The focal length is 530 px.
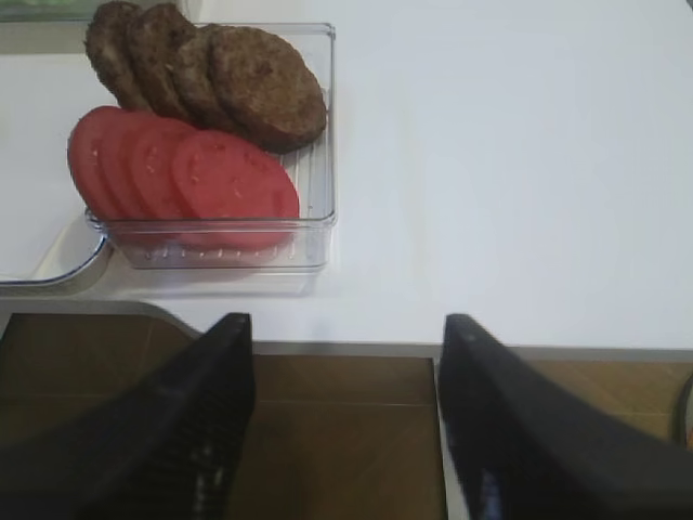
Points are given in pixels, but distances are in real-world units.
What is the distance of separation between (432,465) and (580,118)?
87.0cm

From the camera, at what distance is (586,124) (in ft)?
1.327

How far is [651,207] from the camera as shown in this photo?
1.165 ft

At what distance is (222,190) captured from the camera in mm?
315

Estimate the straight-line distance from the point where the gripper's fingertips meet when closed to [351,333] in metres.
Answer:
0.176

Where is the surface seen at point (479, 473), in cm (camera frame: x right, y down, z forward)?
(2.3, 4.0, 9.4)

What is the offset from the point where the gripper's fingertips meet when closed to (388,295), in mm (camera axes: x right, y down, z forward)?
(23, 5, 190)

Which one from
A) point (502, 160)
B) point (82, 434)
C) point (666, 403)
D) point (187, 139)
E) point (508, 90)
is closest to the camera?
point (82, 434)

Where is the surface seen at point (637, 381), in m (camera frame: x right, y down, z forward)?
(0.634, 0.305, 1.176)

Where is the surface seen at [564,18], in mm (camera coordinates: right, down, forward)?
(198, -207, 490)

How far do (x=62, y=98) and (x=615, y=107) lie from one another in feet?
1.408

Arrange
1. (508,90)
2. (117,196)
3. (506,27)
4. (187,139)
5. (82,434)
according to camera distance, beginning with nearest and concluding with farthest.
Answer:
(82,434), (117,196), (187,139), (508,90), (506,27)

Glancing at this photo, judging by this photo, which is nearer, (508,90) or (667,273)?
(667,273)

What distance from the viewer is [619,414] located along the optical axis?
3.716 feet

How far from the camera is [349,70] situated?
0.440 m

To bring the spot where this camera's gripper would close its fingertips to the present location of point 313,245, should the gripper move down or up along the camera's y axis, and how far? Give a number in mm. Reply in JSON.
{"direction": "up", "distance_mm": 24}

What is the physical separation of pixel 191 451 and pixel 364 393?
3.719 feet

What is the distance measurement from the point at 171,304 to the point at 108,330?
1040 millimetres

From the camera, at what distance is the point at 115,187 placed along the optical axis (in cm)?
28.0

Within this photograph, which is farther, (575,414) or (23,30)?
(23,30)

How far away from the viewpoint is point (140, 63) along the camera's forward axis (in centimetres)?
32.2

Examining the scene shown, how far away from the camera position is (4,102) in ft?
1.341

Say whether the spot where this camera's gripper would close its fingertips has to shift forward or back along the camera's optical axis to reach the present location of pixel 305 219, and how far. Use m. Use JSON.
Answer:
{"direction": "forward", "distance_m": 0.154}

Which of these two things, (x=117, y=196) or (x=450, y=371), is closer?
(x=450, y=371)

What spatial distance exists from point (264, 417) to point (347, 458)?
19.5 centimetres

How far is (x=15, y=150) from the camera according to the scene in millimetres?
378
